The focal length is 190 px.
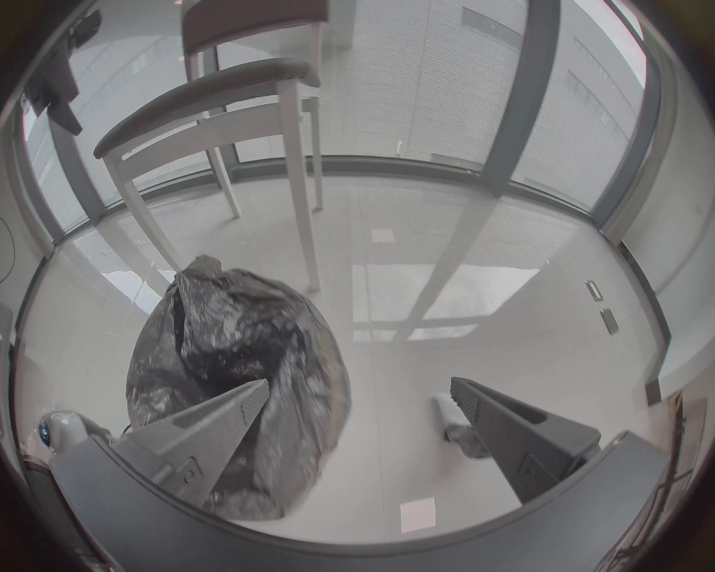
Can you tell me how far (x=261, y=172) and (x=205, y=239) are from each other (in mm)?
488

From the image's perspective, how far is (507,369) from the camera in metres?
0.37

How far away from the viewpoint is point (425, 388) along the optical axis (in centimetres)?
35.7

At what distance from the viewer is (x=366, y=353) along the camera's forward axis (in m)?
0.40

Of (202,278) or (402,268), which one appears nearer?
(202,278)

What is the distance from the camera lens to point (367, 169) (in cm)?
88.7

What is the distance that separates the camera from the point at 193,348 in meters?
0.14

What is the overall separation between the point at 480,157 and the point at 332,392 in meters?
1.33

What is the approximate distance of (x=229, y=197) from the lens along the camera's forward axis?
1.935 ft

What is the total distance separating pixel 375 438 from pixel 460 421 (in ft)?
0.51

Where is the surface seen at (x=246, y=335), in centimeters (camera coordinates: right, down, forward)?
(-10.1, 4.5, 15.9)

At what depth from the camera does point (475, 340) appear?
0.42m

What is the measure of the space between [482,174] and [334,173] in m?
0.86

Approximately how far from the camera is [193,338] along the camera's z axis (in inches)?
5.62

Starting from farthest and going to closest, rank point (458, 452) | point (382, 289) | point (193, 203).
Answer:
point (193, 203) > point (382, 289) > point (458, 452)

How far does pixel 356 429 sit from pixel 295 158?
457 mm

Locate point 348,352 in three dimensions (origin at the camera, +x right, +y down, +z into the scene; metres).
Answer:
(-0.018, 0.140, 0.398)

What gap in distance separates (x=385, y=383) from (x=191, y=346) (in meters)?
0.34

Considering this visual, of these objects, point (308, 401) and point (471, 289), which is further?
point (471, 289)

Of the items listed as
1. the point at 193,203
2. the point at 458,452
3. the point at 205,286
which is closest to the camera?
the point at 205,286

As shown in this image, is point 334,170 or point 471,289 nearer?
point 471,289

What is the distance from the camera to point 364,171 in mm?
891

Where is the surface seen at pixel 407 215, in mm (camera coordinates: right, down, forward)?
(195, -270, 697)
